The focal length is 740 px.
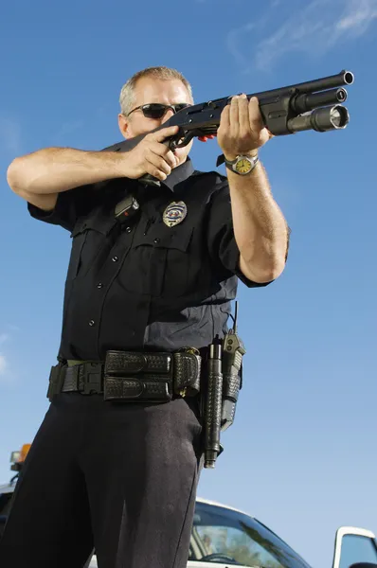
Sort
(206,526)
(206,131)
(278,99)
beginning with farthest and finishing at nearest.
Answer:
(206,526) > (206,131) > (278,99)

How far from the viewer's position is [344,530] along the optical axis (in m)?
5.57

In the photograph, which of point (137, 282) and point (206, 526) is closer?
point (137, 282)

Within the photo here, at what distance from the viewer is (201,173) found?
3.27 m

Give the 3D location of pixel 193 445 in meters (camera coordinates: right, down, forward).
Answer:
(0.02, 0.61, 2.79)

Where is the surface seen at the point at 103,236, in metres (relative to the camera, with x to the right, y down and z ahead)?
(-0.37, -0.21, 3.21)

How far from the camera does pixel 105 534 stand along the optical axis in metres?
2.63

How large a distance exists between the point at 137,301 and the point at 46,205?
84 centimetres

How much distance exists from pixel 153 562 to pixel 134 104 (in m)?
2.03

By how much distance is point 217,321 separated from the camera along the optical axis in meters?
3.03

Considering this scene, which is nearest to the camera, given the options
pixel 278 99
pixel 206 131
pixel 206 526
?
pixel 278 99

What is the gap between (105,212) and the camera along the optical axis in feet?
10.8

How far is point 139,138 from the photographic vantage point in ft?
10.8

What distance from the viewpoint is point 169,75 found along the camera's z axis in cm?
350

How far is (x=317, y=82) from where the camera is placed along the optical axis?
2.59 meters

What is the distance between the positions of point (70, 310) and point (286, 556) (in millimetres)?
3177

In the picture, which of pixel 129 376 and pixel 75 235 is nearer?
pixel 129 376

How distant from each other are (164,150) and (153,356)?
867 mm

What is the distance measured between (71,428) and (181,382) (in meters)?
0.46

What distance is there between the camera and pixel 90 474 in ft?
9.02

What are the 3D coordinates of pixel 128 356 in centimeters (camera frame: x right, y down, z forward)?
(-23, 28, 283)

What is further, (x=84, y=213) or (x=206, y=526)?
(x=206, y=526)

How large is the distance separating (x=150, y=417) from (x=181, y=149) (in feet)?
3.97
